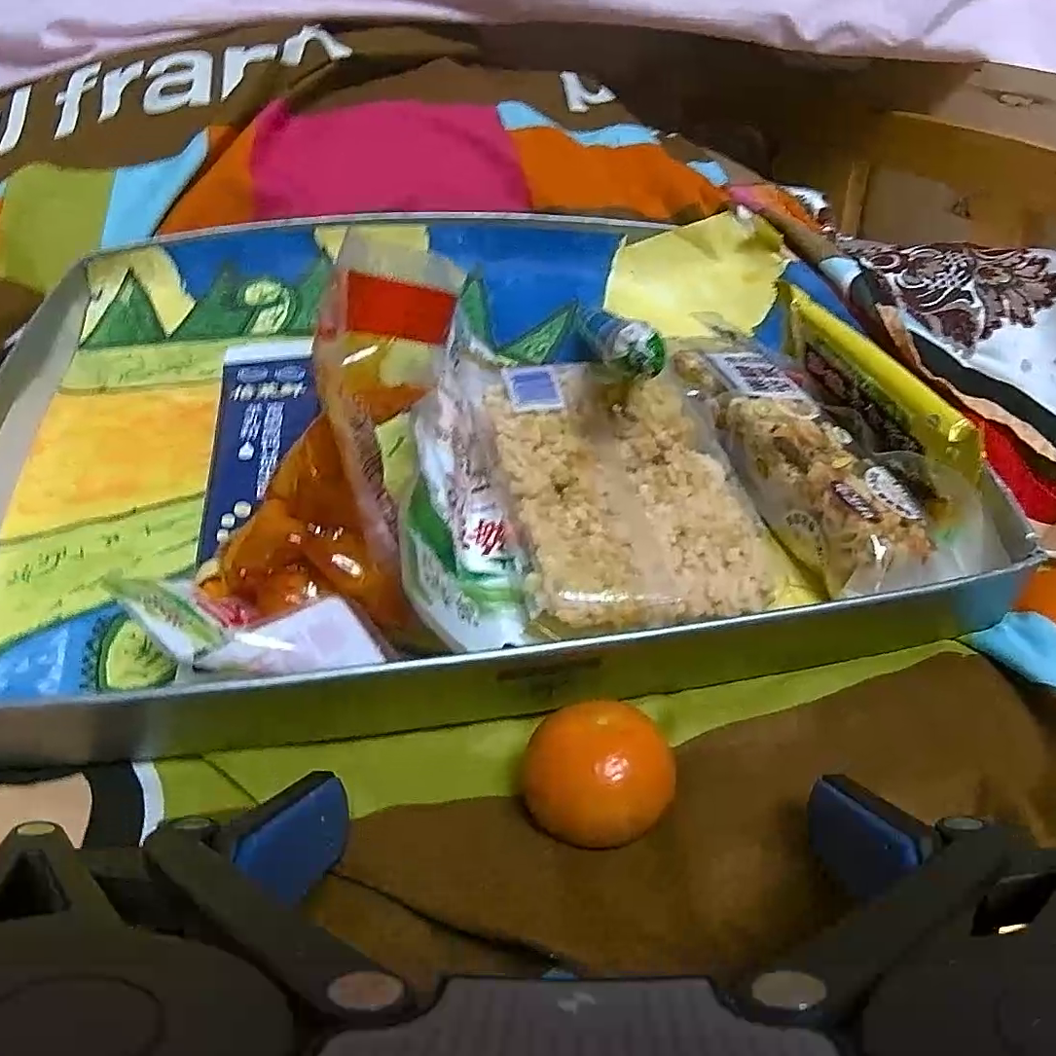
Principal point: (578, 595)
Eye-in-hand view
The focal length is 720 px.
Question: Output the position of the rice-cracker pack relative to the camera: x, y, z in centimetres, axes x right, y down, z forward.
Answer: 1.2, -3.1, 19.9

